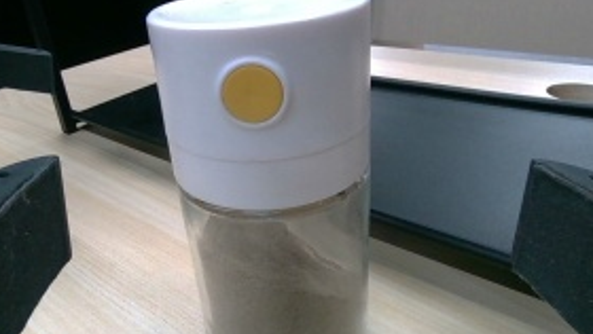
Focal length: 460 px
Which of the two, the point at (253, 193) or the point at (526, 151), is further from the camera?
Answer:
The point at (526, 151).
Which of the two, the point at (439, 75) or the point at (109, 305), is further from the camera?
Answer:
The point at (439, 75).
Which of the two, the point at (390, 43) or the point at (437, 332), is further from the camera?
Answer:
The point at (390, 43).
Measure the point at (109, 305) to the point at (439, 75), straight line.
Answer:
393mm.
